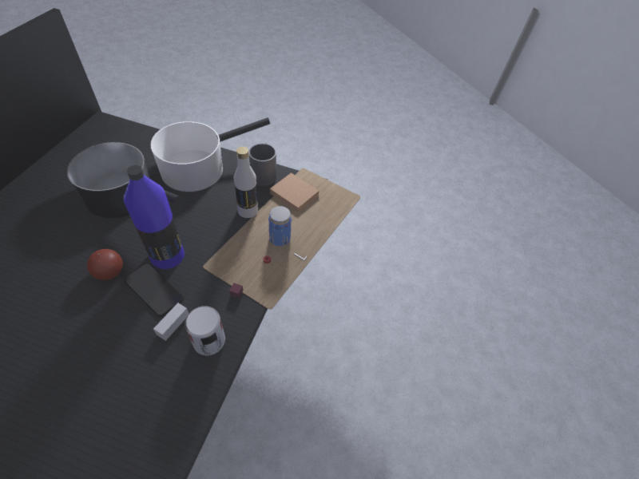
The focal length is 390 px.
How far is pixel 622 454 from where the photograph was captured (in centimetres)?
154.1

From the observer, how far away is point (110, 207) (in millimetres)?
1091

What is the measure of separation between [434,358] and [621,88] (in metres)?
1.931

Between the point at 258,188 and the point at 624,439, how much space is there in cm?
175.3

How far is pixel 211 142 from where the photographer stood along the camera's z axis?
1281 millimetres

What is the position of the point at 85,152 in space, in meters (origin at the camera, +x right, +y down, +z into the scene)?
(-0.676, -0.251, 1.131)

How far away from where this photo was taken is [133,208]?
855 mm

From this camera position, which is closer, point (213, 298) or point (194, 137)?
point (213, 298)

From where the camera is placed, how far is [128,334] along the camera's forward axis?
92.2cm

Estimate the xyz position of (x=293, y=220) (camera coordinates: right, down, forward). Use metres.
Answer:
(-0.078, -0.056, 1.174)

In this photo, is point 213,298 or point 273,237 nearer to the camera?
point 213,298

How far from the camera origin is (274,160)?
3.937ft

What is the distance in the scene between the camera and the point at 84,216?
1123 millimetres

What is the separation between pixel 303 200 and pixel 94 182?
0.645 meters

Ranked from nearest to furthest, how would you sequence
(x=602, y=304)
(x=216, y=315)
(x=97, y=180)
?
(x=216, y=315) < (x=97, y=180) < (x=602, y=304)

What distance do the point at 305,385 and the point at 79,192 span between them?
108.2 centimetres

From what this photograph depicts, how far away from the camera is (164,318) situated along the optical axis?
91.8cm
